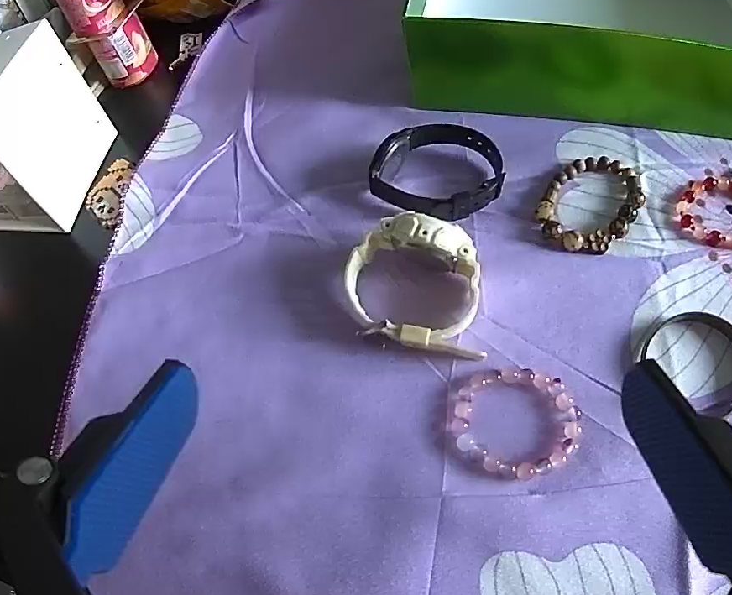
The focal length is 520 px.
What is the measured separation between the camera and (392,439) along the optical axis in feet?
0.76

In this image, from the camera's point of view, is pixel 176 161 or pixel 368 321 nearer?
pixel 368 321

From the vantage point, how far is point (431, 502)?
8.49 inches

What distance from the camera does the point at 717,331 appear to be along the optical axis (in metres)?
0.22

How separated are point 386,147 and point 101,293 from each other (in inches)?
7.77

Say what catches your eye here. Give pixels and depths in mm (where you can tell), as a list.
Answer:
- brown wooden bead bracelet [591, 205]
- cream-white plastic watch [414, 282]: 263 mm
- black strap watch [436, 170]: 293 mm
- pink bead bracelet [511, 423]

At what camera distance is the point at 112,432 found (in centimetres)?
8.5

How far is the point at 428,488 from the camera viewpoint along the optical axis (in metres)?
0.22

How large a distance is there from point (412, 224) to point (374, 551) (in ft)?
0.49

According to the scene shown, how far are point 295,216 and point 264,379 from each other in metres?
0.10

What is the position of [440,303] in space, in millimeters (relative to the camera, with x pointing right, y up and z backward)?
(37, -3, -255)

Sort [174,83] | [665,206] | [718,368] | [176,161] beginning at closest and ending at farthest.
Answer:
[718,368] < [665,206] < [176,161] < [174,83]

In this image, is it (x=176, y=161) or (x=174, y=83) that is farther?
(x=174, y=83)

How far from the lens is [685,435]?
0.08 m

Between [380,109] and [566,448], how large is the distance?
235 mm

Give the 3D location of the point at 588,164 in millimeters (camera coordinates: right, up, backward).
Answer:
(130, 75, -274)

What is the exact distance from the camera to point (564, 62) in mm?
253

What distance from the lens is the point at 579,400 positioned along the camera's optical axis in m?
0.22
